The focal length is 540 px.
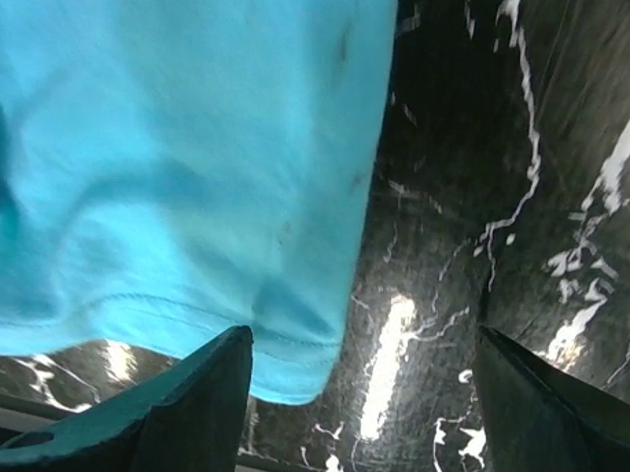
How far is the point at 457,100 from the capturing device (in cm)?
11.7

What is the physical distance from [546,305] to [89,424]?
4.45 inches

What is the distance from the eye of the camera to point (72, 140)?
0.135 m

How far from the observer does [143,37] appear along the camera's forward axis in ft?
0.392

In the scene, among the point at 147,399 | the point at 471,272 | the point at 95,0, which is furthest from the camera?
the point at 471,272

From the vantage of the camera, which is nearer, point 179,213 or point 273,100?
point 273,100

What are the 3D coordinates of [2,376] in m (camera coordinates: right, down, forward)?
(-0.120, 0.055, 0.215)

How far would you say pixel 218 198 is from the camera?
0.138 m

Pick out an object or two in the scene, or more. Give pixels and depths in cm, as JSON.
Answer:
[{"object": "bare black marbled table", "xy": [608, 142], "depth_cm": 11.3}]

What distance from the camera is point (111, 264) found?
15.3 cm

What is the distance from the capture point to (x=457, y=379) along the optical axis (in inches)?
6.41

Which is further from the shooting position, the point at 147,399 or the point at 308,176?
the point at 308,176

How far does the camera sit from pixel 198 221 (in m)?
0.142

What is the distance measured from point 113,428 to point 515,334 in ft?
0.362

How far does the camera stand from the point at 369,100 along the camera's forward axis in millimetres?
114

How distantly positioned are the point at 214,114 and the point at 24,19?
0.042 meters

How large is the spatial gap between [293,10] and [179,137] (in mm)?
42

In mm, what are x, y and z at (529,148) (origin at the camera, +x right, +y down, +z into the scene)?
(48, -20, 118)
